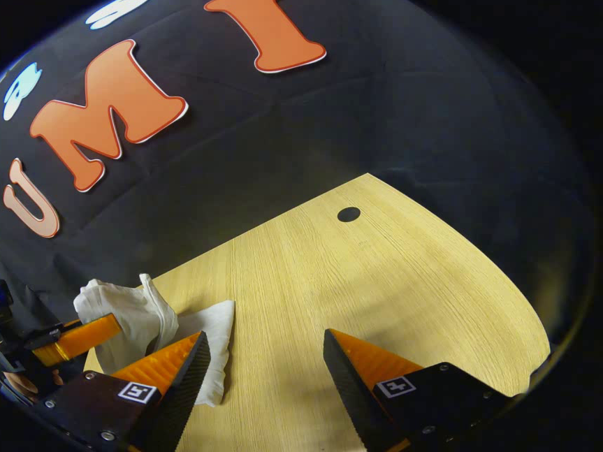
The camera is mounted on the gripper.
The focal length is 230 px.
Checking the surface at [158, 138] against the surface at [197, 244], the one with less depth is the surface at [158, 138].
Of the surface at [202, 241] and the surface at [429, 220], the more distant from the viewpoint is the surface at [202, 241].
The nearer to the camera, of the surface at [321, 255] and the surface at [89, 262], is the surface at [321, 255].
